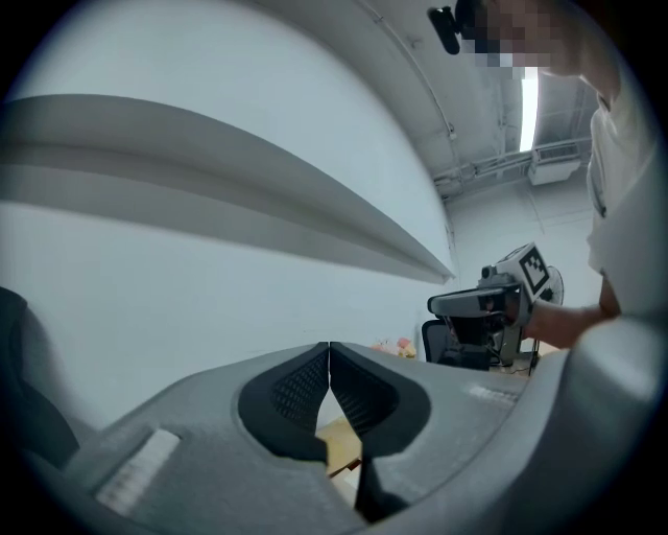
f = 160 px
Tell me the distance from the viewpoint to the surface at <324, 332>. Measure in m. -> 0.469 m
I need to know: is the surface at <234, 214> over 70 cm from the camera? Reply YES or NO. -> NO
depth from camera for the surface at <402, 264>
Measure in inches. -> 37.8 in
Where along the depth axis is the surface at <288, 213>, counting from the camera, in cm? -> 43.8 cm
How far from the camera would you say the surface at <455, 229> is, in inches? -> 97.8 in
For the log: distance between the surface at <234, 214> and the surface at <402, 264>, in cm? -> 93.2 cm
